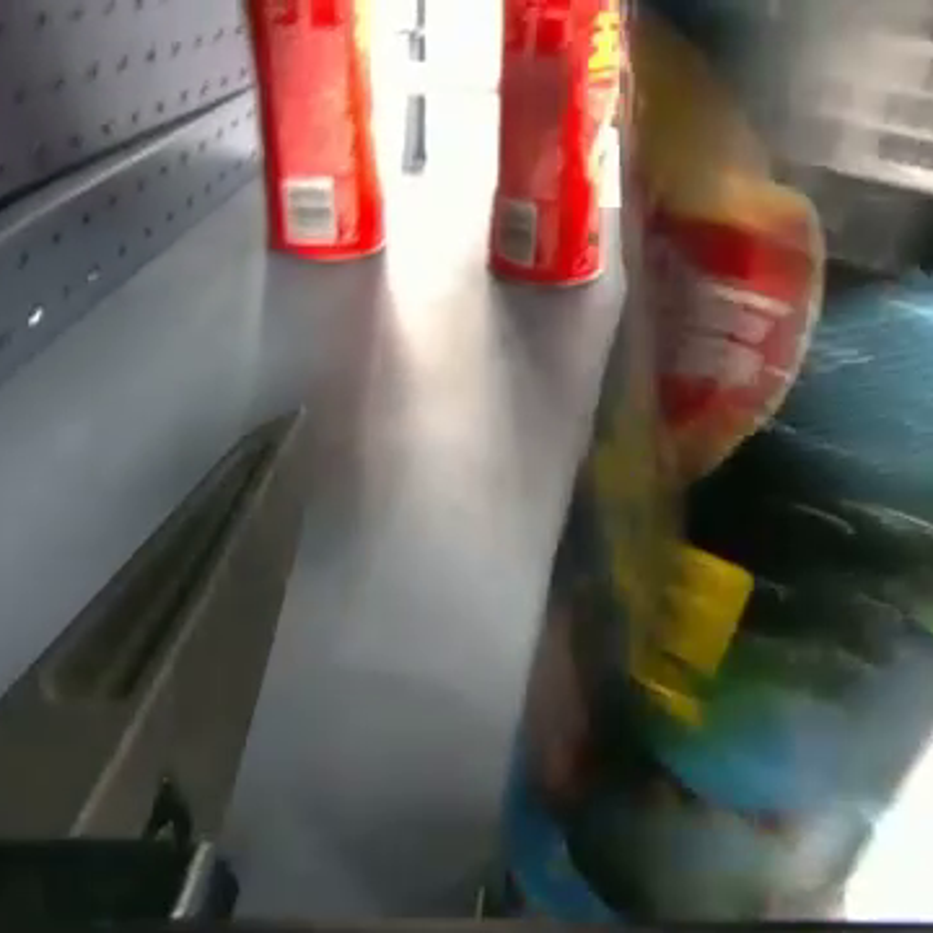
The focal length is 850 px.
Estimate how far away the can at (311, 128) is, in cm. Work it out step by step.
Physical size: about 5.6 cm
Endpoints: (264, 133), (370, 124)
Size in the image = sqrt((370 - 264)^2 + (133 - 124)^2) = 106 px
Depth = focal length * physical size / size in the image = 850 * 5.6 / 106 = 44.9 cm
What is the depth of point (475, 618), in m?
0.273
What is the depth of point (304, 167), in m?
0.463
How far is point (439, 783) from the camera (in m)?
0.222
